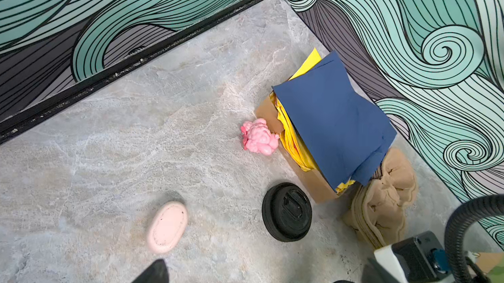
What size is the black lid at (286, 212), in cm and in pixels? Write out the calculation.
True size ~ 8.7 cm
Edges: (262, 218), (311, 206)
Size in pixels = sqrt((311 - 262)**2 + (218 - 206)**2) = 50 px
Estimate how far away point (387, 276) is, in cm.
8.0
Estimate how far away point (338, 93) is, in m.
0.479
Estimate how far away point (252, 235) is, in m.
0.351
